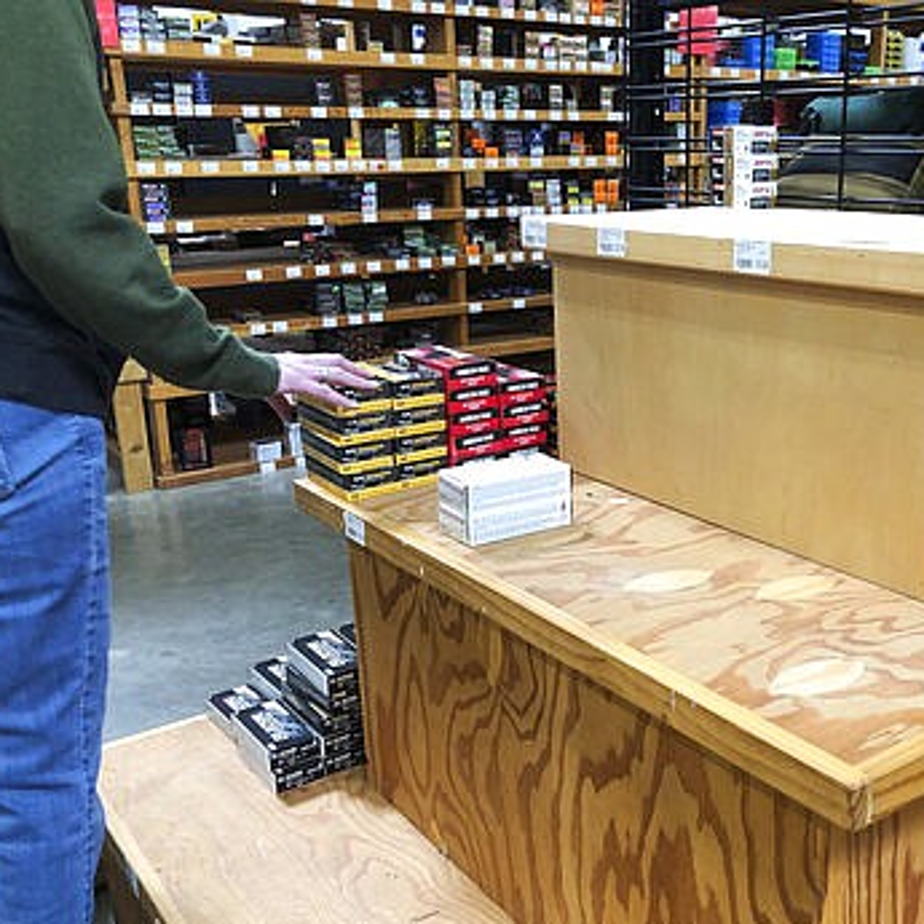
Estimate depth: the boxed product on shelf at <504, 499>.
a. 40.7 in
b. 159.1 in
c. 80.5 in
c. 80.5 in
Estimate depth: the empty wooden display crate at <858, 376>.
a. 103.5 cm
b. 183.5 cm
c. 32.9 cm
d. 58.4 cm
b. 183.5 cm
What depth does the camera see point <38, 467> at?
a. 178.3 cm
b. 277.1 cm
a. 178.3 cm
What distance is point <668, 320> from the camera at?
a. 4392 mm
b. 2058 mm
b. 2058 mm
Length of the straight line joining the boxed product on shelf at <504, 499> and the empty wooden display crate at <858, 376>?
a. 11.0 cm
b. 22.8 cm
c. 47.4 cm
c. 47.4 cm
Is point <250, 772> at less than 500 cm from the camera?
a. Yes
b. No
a. Yes
